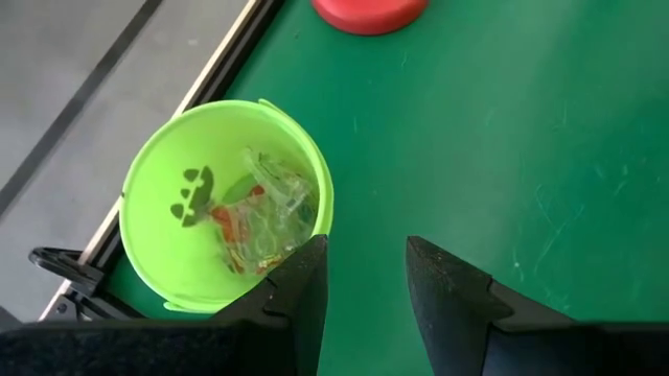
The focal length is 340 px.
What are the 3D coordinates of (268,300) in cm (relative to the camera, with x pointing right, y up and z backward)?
(-1.3, -2.1, -6.5)

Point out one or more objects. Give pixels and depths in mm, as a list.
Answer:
- lime-green plastic cup (168, 210): 282 mm

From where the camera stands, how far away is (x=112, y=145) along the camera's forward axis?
1.319m

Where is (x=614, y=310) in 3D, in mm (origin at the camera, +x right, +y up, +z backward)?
(247, -107, -300)

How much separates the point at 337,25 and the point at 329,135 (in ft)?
0.424

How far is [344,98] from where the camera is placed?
1.212ft

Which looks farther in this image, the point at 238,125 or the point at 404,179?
the point at 404,179

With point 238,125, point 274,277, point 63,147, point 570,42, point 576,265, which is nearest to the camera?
point 274,277

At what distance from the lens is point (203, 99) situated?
366 millimetres

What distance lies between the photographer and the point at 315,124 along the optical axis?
366 mm

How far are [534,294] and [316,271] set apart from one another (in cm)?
30.5

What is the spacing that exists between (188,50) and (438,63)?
132.6cm

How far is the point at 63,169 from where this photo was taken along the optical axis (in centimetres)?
131.6

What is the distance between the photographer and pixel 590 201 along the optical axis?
12.69 inches

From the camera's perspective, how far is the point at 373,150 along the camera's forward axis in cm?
35.3

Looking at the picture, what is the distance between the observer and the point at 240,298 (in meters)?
0.066

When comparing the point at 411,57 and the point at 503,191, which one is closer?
the point at 503,191

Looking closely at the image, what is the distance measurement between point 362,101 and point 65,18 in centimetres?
179.8
